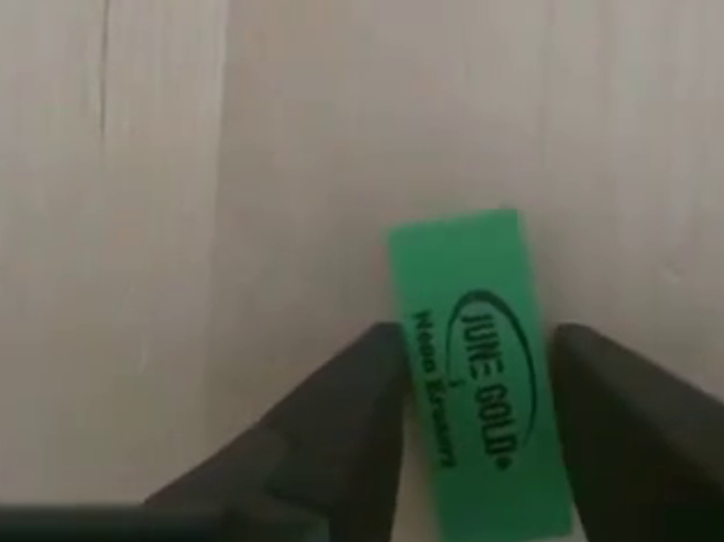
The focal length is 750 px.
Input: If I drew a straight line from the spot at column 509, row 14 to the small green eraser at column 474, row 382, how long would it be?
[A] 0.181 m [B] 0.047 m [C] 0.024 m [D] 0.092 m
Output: [B]
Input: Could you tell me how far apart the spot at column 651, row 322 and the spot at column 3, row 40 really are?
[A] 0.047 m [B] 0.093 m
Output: [B]
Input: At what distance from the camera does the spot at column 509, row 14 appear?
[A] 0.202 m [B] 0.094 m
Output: [B]
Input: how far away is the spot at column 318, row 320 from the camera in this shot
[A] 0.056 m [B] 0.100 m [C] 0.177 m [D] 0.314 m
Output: [B]
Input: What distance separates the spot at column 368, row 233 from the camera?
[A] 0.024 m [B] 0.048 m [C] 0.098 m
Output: [C]
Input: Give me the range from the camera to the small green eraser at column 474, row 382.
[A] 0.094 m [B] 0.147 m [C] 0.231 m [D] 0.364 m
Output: [A]
